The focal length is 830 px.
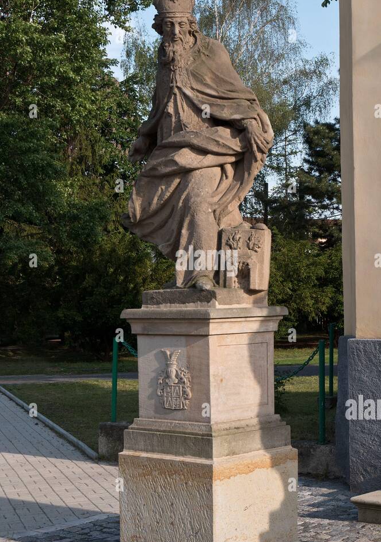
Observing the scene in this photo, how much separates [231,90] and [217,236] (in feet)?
3.69

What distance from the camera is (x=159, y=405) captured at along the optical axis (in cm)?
580

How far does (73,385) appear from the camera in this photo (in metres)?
19.0

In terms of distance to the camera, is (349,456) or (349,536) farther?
(349,456)

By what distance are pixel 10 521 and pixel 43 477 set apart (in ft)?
6.61

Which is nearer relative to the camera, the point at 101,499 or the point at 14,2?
the point at 101,499

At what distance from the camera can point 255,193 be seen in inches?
1556

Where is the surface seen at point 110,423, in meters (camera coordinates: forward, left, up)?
(10.53, 1.01, -1.93)

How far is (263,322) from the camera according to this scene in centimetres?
591

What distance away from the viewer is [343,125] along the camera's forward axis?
8.61m

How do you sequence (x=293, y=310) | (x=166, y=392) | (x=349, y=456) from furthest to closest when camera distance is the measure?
(x=293, y=310), (x=349, y=456), (x=166, y=392)

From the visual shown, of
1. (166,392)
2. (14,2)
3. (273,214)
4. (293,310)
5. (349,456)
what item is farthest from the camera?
(273,214)

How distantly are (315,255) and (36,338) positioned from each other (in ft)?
35.7

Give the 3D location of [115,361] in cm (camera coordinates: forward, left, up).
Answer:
(1132, 101, -123)

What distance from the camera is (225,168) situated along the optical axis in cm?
624

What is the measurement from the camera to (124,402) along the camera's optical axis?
1532 centimetres

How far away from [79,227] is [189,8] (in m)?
18.3

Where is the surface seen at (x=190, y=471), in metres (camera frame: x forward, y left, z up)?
(5.48, 0.00, -1.33)

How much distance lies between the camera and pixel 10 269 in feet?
88.0

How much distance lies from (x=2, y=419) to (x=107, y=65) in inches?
723

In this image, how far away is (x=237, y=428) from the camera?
5.65 m

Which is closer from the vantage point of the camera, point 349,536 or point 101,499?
point 349,536

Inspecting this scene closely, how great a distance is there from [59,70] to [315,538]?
19.8 metres
